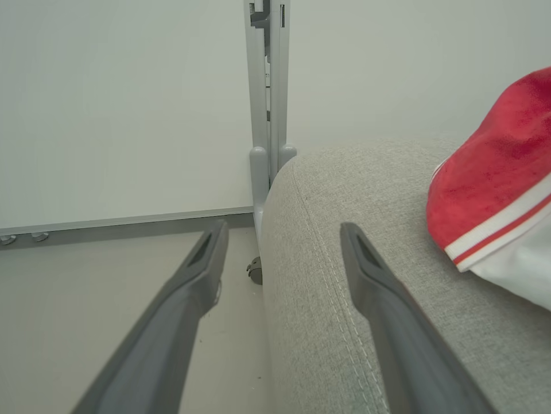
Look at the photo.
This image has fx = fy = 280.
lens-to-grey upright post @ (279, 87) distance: 57.0 centimetres
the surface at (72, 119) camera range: 54.3 centimetres
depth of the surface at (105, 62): 50.1 centimetres
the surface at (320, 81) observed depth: 57.3 centimetres
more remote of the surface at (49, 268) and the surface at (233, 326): The surface at (49, 268)
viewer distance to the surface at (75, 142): 56.8 centimetres
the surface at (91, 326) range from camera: 52.7 centimetres
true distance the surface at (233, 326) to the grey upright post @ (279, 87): 47.4 centimetres
